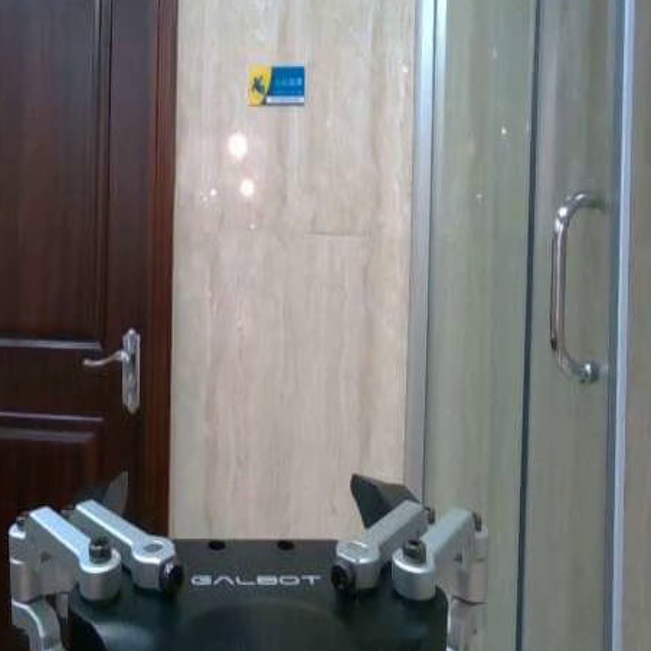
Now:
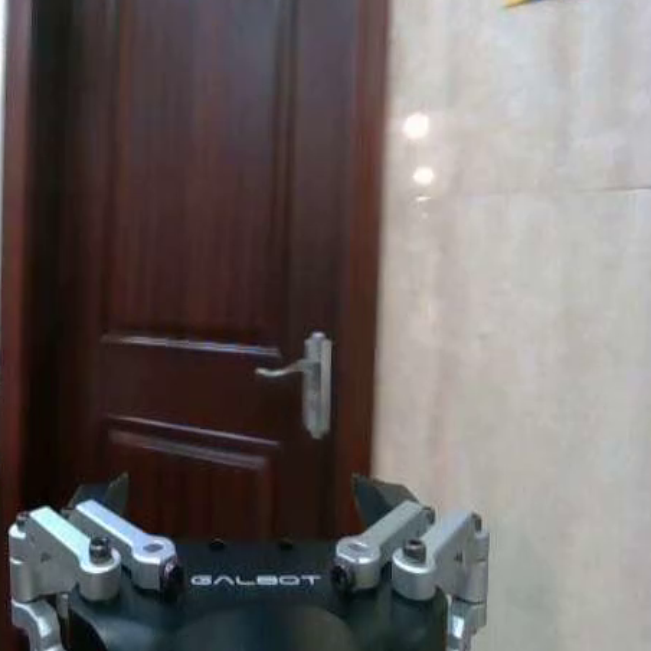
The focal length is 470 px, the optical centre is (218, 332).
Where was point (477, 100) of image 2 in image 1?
[233, 166]
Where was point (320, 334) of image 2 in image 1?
[133, 331]
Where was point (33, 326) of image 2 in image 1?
out of view
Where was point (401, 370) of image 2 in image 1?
[187, 356]
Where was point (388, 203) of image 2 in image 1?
[176, 234]
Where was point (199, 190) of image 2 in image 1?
[30, 211]
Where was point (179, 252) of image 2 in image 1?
[13, 264]
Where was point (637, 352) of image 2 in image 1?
[325, 337]
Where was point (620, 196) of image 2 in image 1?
[314, 238]
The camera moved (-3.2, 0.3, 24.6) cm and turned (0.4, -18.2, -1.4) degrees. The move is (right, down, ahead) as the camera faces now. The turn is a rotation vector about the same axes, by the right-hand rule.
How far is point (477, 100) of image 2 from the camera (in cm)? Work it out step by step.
In image 1: (233, 166)
Lens distortion: small, but non-square pixels can throw off triangulation
Depth ~ 68.4 cm
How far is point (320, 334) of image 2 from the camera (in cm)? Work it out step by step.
In image 1: (133, 331)
Lens distortion: small
With the camera's turn undone = (133, 331) rotated by (-0.4, 18.2, 1.4) degrees = (284, 334)
Disparity in x = 284 - 320 = -36 px
Pixels from centre = 284 - 218 = 66 px
Depth = (focal length * move right - pixels from centre * move ahead) / disparity = (470 * (-3.2) - 66 * 24.6) / (-36) = (-1504 - 1623.6) / (-36) = -3127.6 / (-36) = 86.9 cm
